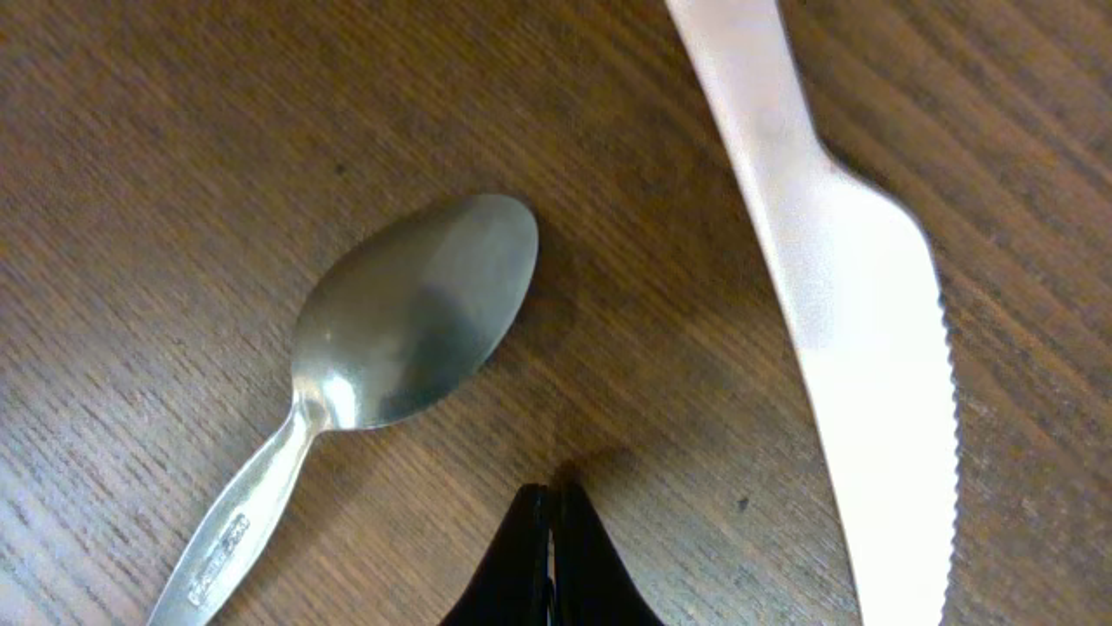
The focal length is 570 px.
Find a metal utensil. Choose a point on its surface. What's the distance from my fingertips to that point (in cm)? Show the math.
Where the fingertips would meet: pixel (552, 513), depth ≈ 9.5 cm
Metal utensil: pixel (843, 242), depth ≈ 8.6 cm
Forward = object depth - fingertip depth = 8.6 - 9.5 = -0.9 cm
Right of the fingertips ≈ 4.5 cm
Down from the fingertips ≈ -4.5 cm
Straight-line distance = √(forward² + right² + down²) = √((-0.9)² + 4.5² + (-4.5)²) = 6.4 cm
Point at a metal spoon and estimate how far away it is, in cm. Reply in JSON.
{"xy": [410, 306], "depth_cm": 8.3}
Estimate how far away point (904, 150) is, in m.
0.084
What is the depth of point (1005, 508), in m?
0.089
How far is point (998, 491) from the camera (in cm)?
8.9
